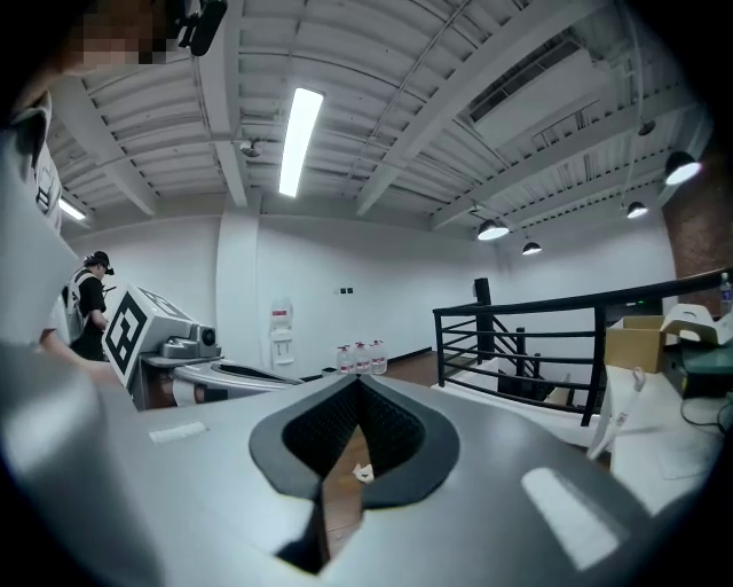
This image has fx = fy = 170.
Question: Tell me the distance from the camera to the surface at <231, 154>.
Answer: Around 1.19 meters.

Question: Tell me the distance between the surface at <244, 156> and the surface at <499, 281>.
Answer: Around 7.25 meters, point to point.

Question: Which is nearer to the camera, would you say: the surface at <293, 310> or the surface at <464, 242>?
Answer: It's the surface at <293, 310>.

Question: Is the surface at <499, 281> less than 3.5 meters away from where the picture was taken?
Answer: Nope.

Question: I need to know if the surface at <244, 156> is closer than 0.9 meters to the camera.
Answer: Nope.

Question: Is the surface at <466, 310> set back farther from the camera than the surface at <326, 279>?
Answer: Nope.

